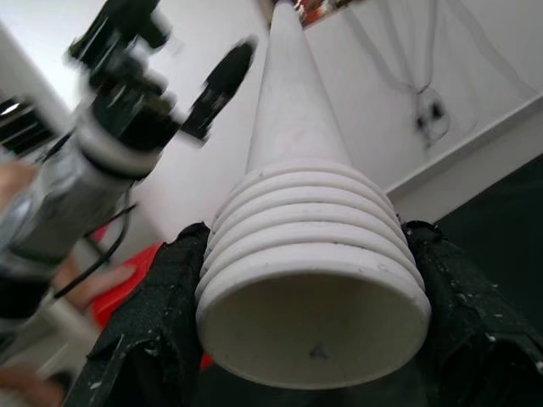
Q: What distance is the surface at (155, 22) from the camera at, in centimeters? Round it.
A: 20
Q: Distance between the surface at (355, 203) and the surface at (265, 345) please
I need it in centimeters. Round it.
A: 4
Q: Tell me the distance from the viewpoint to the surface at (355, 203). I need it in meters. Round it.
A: 0.07
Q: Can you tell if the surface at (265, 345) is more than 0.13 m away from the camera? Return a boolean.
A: false
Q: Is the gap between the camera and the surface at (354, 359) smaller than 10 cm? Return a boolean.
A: true
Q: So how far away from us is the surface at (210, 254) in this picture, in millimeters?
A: 73
